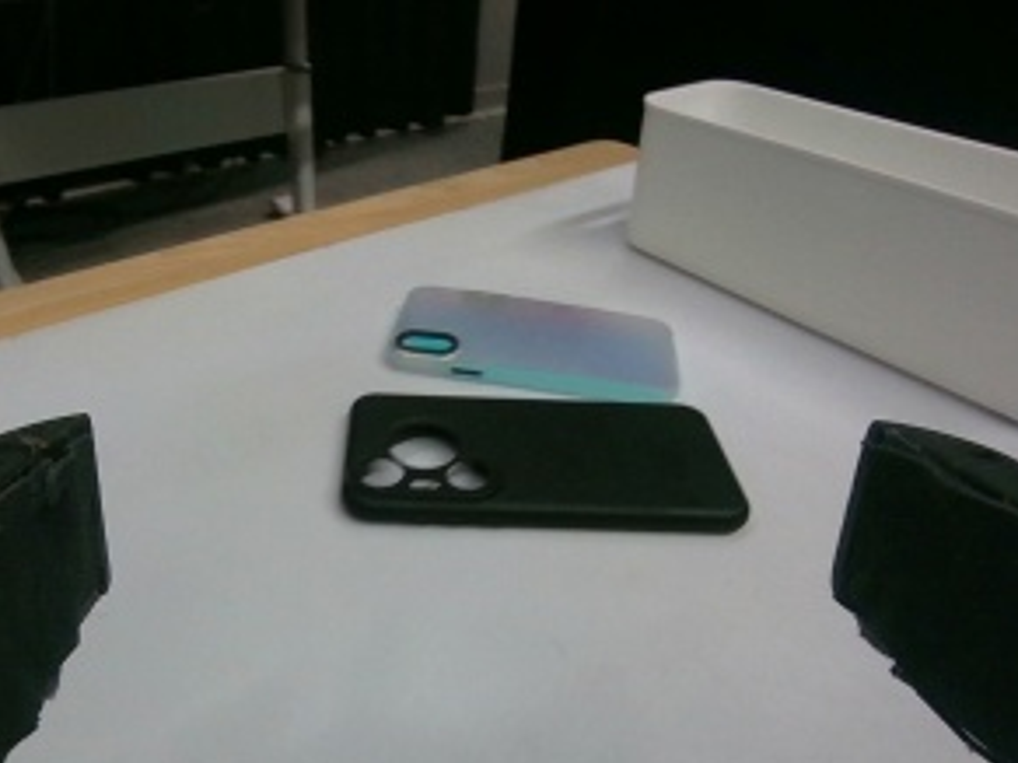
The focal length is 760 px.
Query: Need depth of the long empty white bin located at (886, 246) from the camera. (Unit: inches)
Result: 14.8
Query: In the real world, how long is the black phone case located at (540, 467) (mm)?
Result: 161
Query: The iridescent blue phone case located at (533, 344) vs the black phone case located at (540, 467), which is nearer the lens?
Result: black phone case
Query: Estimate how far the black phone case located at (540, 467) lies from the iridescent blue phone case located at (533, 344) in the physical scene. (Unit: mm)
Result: 95
